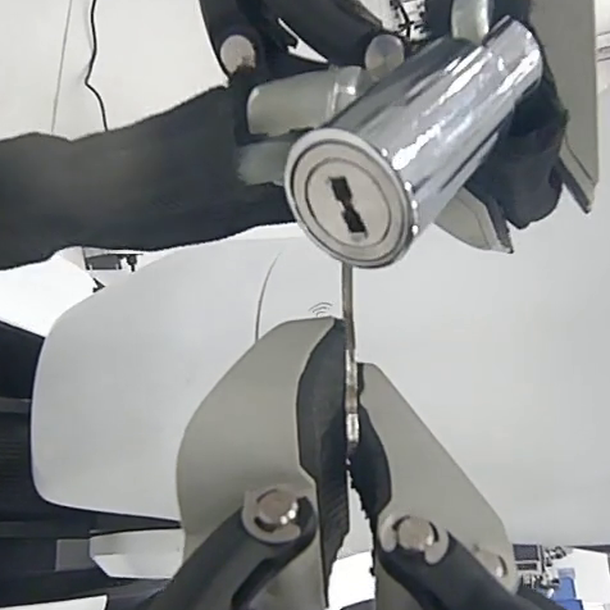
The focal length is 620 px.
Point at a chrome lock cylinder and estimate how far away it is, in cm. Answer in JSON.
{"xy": [428, 128], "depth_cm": 7.7}
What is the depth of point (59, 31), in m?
1.33
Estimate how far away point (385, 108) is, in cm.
7.5
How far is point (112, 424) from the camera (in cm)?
38.0
